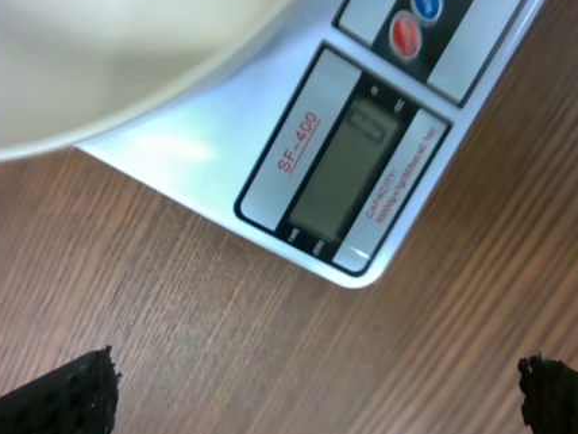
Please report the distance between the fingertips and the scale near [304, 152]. approximately 83 mm
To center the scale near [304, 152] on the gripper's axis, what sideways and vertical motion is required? left: 9 mm, then up: 27 mm
